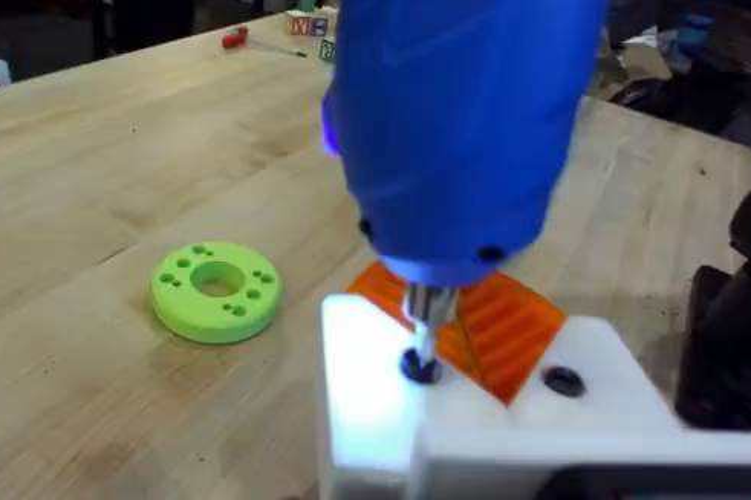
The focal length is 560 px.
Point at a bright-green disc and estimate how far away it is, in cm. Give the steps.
Pixel: (216, 285)
Opposite edges: (152, 292), (280, 292)
Span in the image = 280 - 152 = 128 px
Physical span ≈ 8.6 cm
Depth = focal length × physical span / span in the image = 560 × 8.6 / 128 = 37.6 cm
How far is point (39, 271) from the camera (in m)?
0.398
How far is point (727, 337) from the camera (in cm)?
39.7
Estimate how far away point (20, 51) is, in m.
2.728
